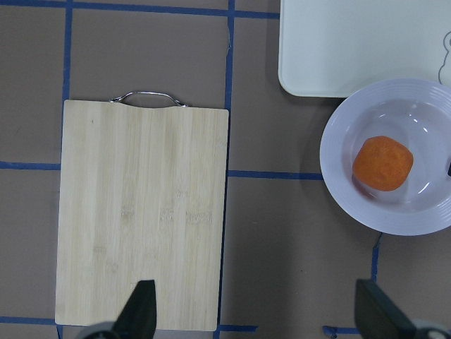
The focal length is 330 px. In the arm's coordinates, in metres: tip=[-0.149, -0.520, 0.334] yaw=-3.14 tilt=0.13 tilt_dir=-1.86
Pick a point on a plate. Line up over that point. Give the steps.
Plate: at (407, 111)
Spot straight below the gripper: (229, 211)
Offset right in the image ≈ 0.262 m
Offset up in the image ≈ 0.143 m
Image right, in the arm's axes = (cos(yaw), sin(yaw)) = (cos(-3.14), sin(-3.14)) = (-1.000, -0.002)
Image up, in the arm's axes = (-sin(yaw), cos(yaw)) = (0.002, -1.000)
Move = offset right * image right + offset up * image up = 0.262 * (-1.000, -0.002) + 0.143 * (0.002, -1.000) = (-0.262, -0.144) m
Target = tip + move = (-0.149, -0.520) + (-0.262, -0.144) = (-0.411, -0.664) m
Length of the move = sqrt((-0.262)^2 + (-0.144)^2) = 0.299 m
Lined up before moving (within 0.02 m)? 0.299 >= 0.02, so no
